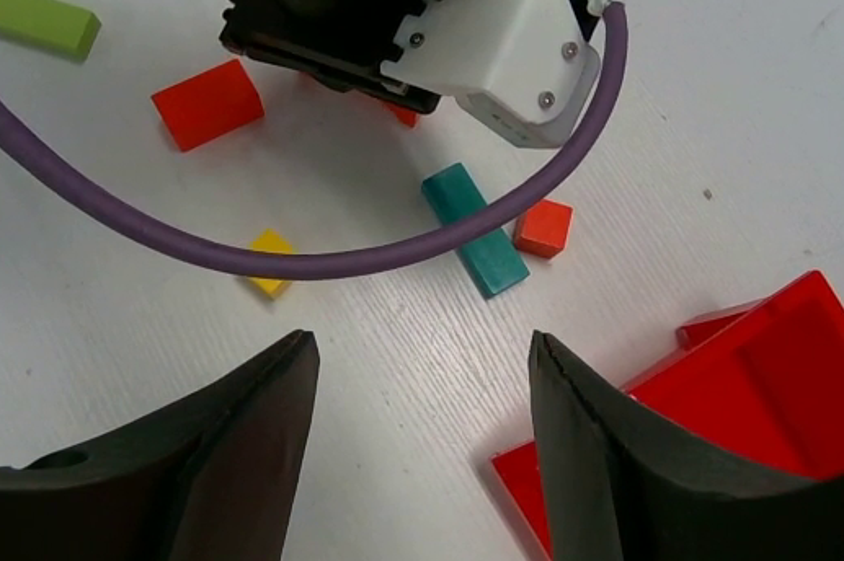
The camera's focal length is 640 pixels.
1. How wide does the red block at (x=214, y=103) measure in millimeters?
32
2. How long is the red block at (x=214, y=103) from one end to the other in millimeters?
48
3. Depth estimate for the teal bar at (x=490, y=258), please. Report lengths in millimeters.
350
